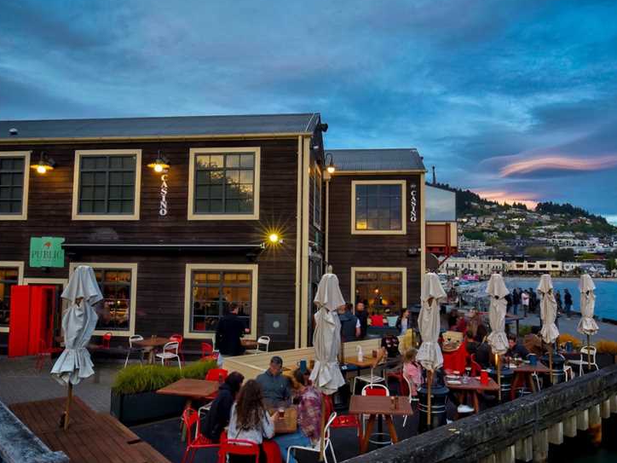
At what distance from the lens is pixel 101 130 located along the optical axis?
54.7ft

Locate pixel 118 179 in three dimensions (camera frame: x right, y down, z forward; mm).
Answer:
(-6424, -1752, 15807)

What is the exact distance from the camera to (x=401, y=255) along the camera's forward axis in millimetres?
19597

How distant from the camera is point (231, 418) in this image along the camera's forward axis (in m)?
5.82

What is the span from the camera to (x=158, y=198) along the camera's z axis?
15500 millimetres

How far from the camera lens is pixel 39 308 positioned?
15.3 meters

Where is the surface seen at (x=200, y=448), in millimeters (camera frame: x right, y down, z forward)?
(-1744, 3521, 7523)

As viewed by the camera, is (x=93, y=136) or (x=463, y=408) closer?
(x=463, y=408)

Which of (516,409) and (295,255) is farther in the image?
(295,255)

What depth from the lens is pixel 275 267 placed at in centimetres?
1474

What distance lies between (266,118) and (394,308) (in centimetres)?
938

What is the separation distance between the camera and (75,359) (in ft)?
21.7

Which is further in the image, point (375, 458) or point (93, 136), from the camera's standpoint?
point (93, 136)

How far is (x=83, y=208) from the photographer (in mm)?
15875

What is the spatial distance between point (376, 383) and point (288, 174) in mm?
7243

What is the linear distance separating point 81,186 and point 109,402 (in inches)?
332

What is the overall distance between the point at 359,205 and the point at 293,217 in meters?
5.97

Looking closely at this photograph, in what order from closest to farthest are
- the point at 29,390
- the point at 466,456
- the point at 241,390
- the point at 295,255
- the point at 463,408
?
1. the point at 241,390
2. the point at 466,456
3. the point at 463,408
4. the point at 29,390
5. the point at 295,255

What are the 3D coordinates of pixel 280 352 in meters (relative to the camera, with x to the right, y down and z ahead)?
(-0.69, 3.01, 11.56)

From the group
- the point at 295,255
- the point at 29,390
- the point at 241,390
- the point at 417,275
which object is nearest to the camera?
the point at 241,390

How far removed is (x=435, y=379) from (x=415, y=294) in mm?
10777

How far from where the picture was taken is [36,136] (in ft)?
53.8

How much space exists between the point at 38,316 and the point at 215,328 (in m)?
5.92
